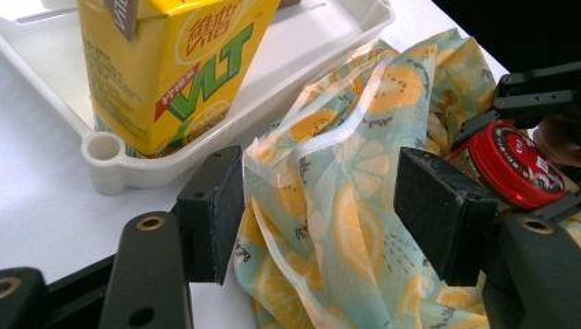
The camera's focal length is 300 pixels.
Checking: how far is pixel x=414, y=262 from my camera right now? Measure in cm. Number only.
12.2
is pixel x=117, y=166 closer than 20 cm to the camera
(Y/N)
Y
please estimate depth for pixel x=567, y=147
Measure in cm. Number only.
22.3
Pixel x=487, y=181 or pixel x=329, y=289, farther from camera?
pixel x=487, y=181
